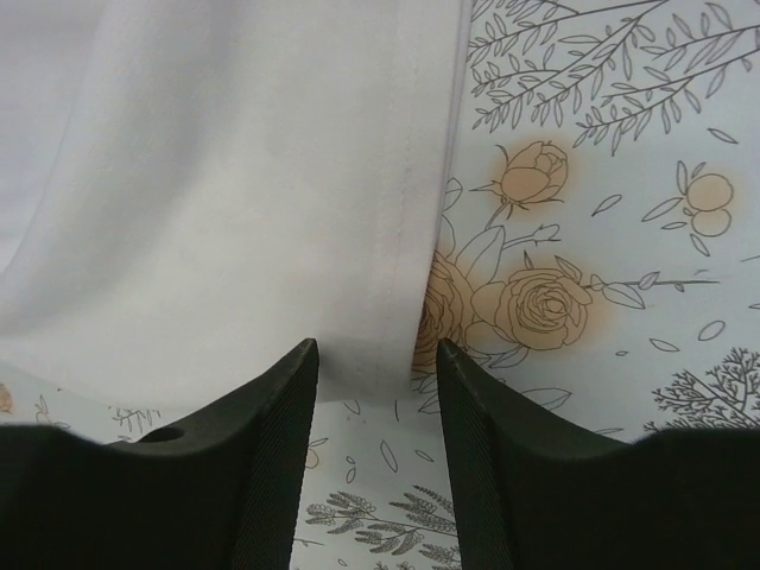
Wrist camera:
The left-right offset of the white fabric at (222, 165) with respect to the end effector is 5.5 centimeters left.
